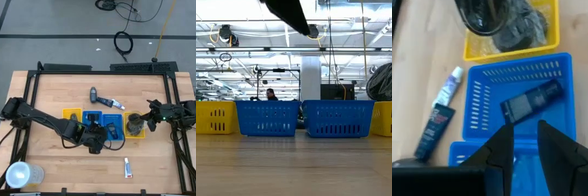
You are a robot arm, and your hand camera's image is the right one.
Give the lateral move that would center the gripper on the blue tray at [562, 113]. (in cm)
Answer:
7.1 centimeters right.
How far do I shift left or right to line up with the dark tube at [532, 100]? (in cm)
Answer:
2.7 centimeters right.
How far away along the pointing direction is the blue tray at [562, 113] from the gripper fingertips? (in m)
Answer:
About 0.145 meters.
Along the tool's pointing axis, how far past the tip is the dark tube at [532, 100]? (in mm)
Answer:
About 154 millimeters.
